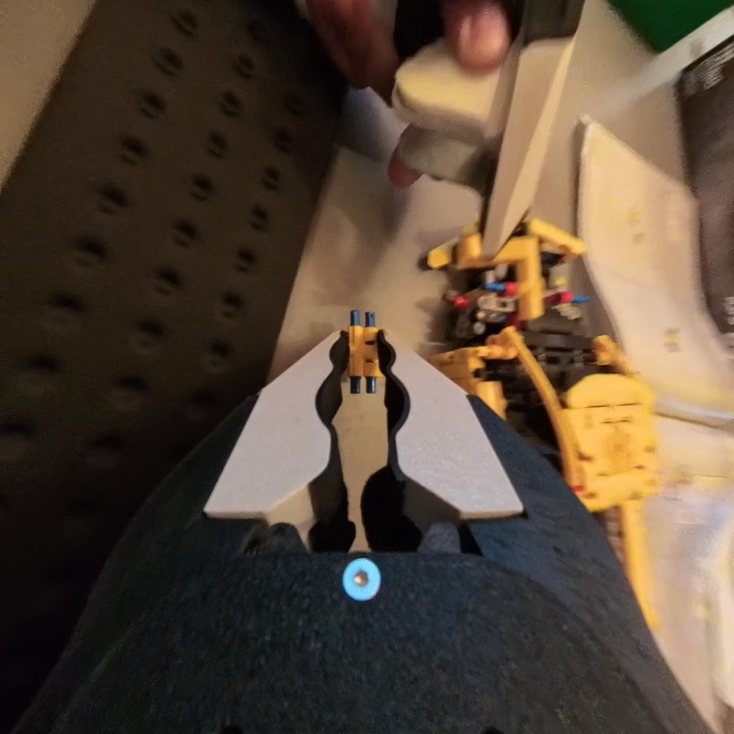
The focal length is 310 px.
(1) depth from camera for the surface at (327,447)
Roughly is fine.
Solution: About 8 cm.
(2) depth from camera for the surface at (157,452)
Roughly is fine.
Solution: About 11 cm.
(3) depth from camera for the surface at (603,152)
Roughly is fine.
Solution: About 29 cm.
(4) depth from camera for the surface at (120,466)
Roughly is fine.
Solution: About 11 cm.
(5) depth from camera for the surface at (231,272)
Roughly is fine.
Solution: About 13 cm.
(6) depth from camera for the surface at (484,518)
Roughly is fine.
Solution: About 6 cm.
